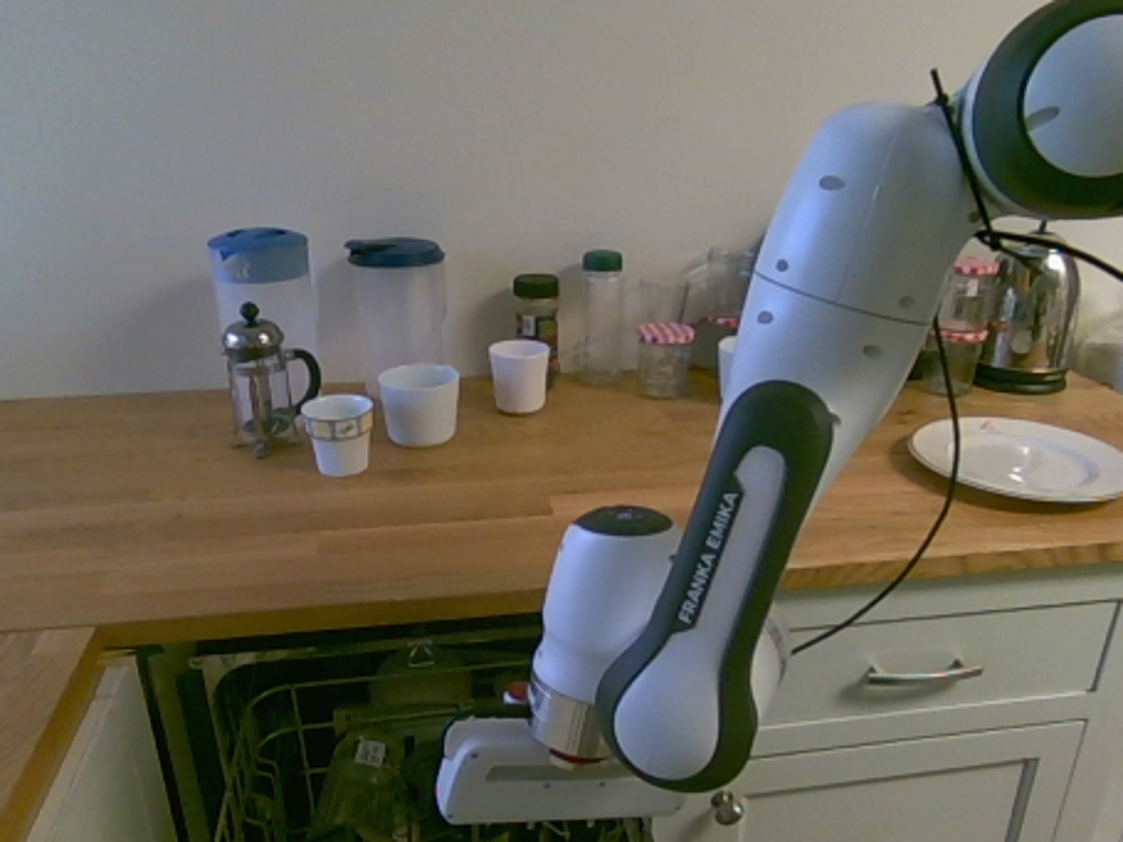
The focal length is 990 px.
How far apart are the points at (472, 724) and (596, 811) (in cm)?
12.7
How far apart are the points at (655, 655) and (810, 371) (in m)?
0.19
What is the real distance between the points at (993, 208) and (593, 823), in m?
0.53
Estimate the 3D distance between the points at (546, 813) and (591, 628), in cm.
17.3
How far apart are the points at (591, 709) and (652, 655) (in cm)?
11.7
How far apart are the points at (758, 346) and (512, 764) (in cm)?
35.8
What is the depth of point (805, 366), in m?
0.57
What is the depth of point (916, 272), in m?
0.56
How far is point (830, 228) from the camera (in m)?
0.56
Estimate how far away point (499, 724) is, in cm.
73.7
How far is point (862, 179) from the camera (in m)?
0.55
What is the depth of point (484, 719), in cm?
73.3
